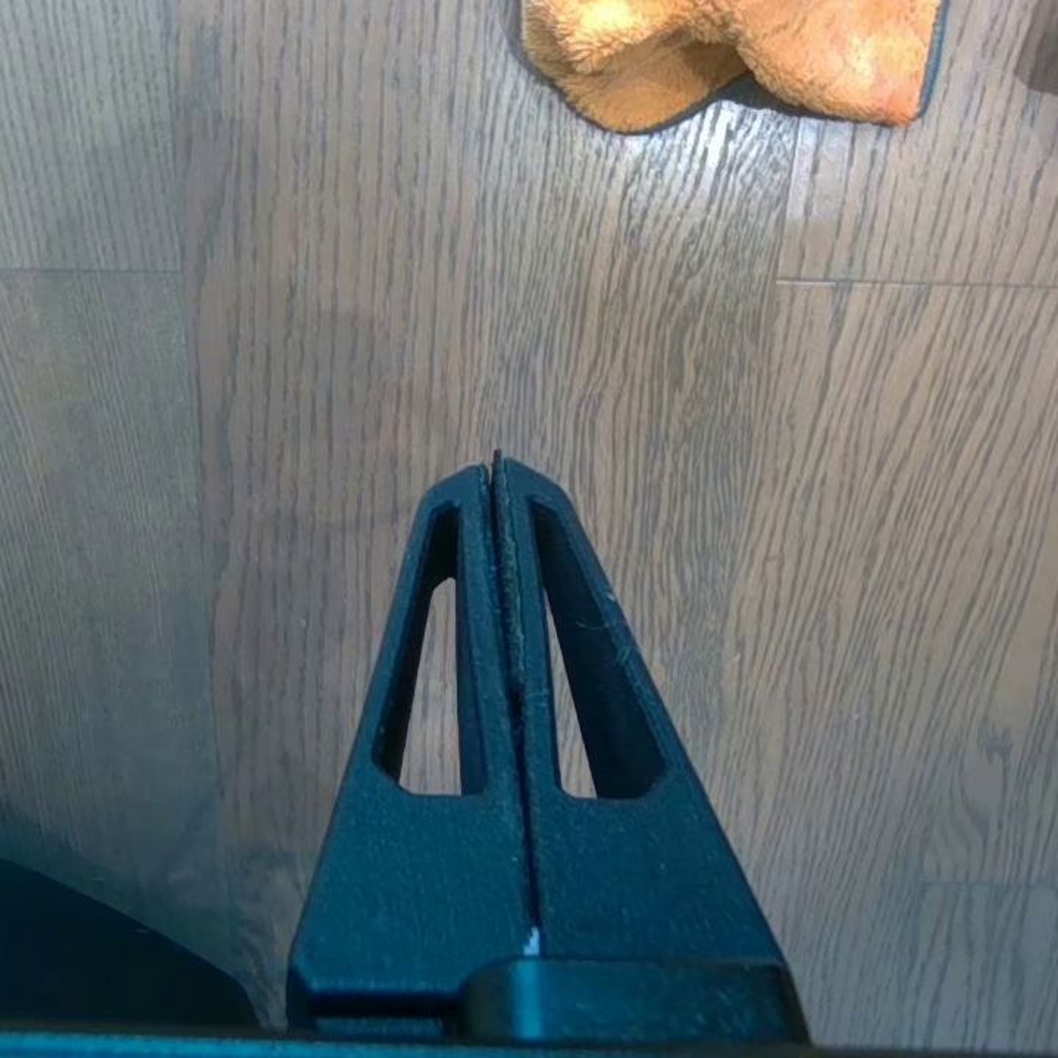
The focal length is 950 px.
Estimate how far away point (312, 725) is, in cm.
48.8
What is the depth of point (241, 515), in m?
0.450
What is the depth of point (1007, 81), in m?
0.375
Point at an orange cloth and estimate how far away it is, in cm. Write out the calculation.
Pixel: (637, 56)
Edges: (537, 65), (927, 65)
Size in pixels = 927 - 537 = 390 px
Actual size ≈ 15.3 cm
Depth = focal length * actual size / size in pixels = 950 * 15.3 / 390 = 37.3 cm
